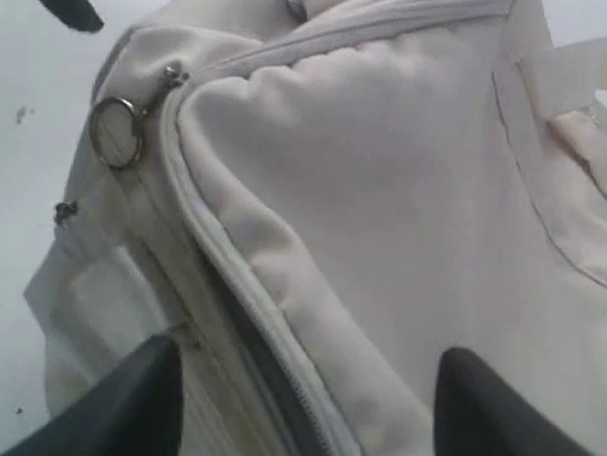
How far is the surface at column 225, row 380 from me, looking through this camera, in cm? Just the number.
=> 21.1
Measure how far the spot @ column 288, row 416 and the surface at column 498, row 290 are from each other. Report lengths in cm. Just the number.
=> 13.9
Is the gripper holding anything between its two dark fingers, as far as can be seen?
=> No, nothing appears to be clamped between the fingers, though pale fabric lies beneath them.
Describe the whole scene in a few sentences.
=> A pale, creased fabric item, possibly a garment or a bag, fills most of the view and lies on a whitish surface. It has raised seams and a dark metallic-looking ring near the upper left. Two blurry dark gripper fingers show at the bottom of the image.
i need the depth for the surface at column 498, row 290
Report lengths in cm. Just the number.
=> 29.1
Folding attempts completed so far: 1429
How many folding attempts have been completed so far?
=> So far, 1429 folding attempts have been completed.
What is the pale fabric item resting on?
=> It is lying on a flat, whitish surface.
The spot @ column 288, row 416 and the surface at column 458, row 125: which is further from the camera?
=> surface at column 458, row 125
